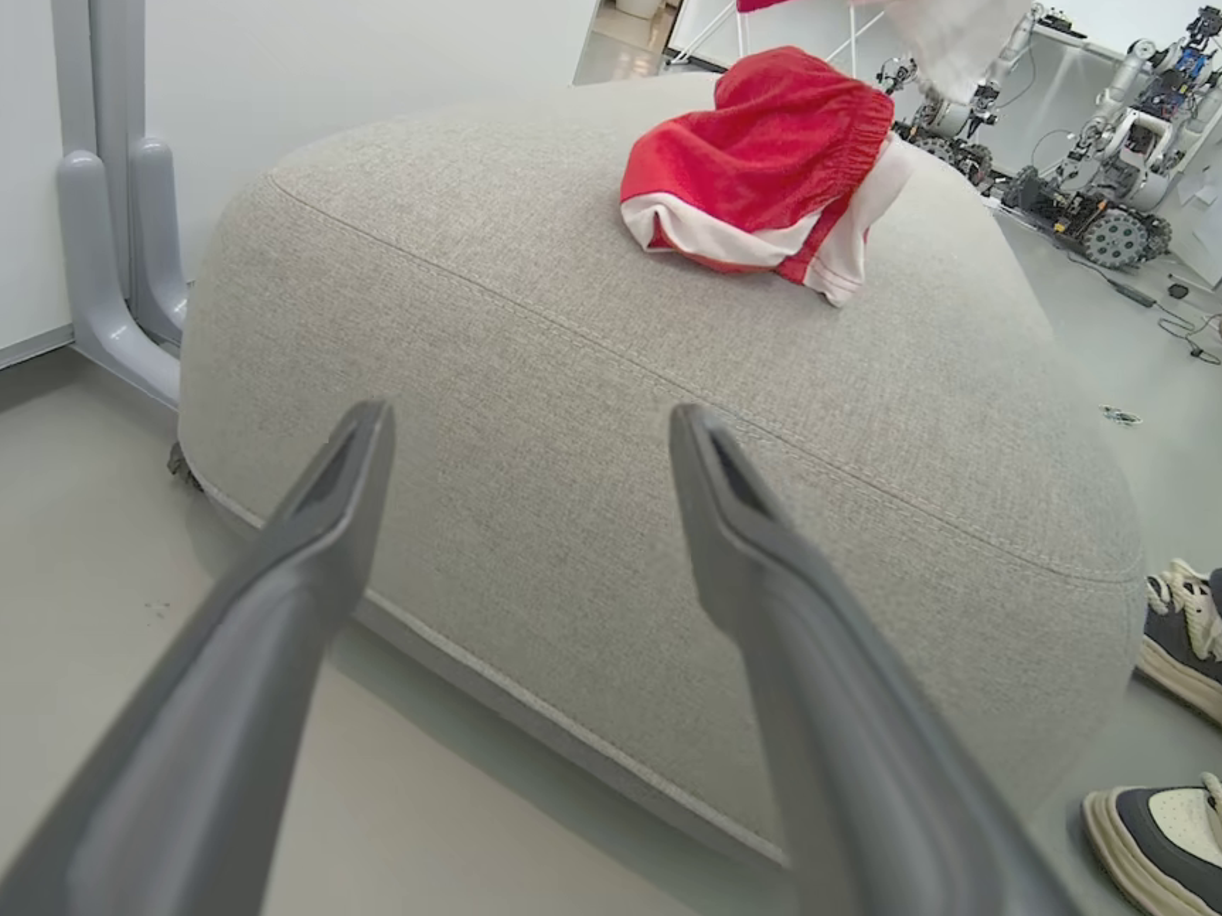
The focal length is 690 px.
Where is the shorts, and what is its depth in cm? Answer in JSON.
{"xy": [758, 169], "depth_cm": 34.8}
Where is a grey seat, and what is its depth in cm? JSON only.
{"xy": [595, 367], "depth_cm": 33.2}
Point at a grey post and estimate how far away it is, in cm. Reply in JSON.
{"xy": [99, 184], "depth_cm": 57.2}
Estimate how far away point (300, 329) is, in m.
0.380
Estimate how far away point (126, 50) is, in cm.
55.7
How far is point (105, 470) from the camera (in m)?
0.592
